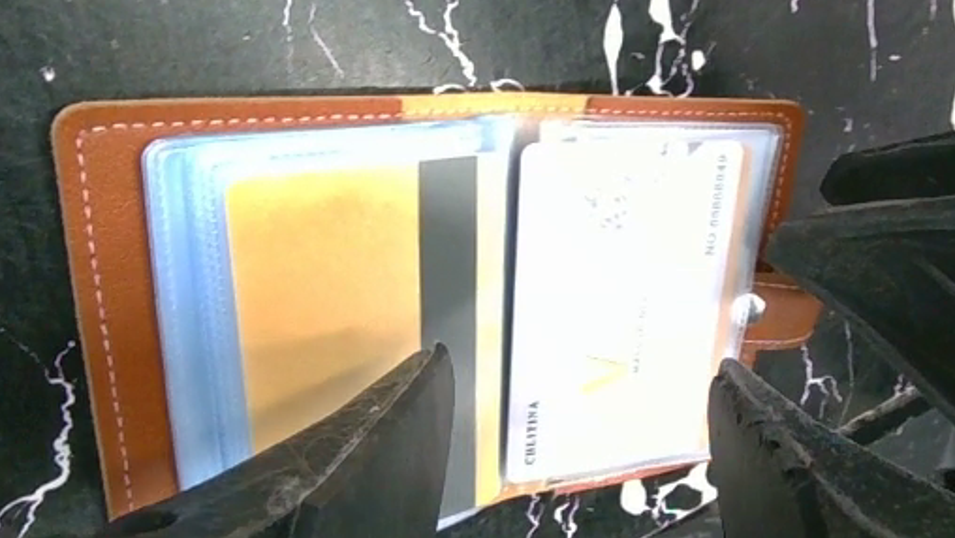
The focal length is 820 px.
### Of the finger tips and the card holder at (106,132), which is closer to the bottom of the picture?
The finger tips.

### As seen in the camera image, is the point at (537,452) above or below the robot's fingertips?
Below.

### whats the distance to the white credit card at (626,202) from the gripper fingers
5.3 centimetres.

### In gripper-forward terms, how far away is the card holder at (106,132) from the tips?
1.9 centimetres.

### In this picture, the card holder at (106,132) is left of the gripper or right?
Left.

